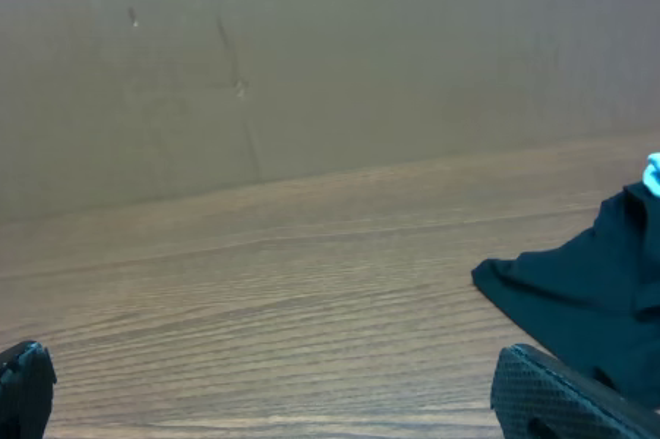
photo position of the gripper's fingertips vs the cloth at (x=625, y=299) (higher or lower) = lower
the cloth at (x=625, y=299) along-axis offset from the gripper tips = 0.196 m
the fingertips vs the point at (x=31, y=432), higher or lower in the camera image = higher
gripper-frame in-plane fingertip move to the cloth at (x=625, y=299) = 0.244 m to the right and 0.130 m down
